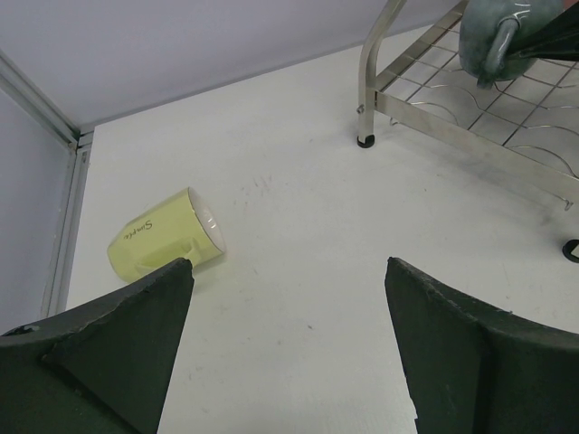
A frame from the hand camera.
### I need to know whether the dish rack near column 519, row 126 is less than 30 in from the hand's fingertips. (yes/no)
Yes.

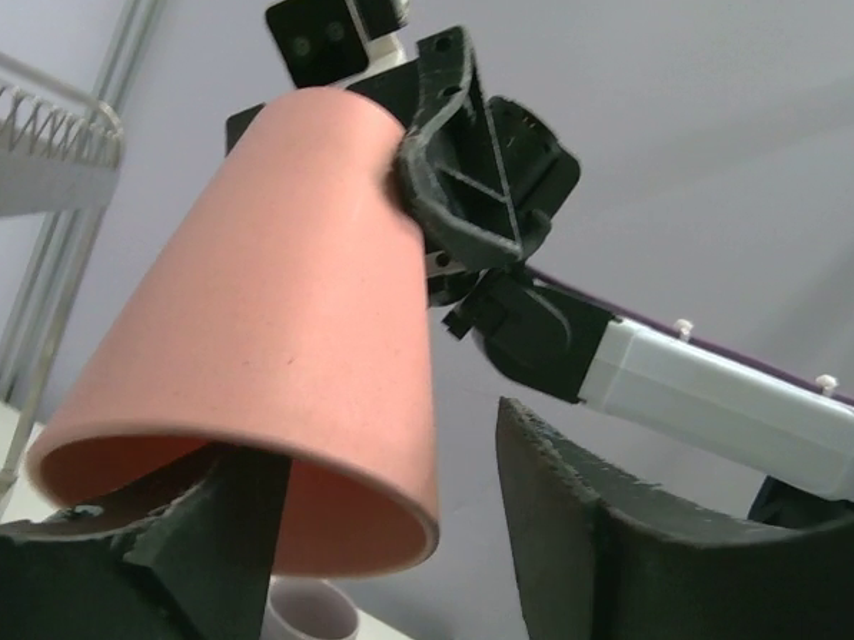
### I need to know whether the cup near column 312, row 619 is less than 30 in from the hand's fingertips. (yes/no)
Yes.

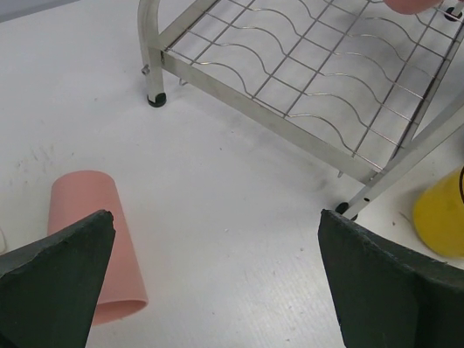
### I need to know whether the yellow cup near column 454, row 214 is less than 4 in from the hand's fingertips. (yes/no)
No.

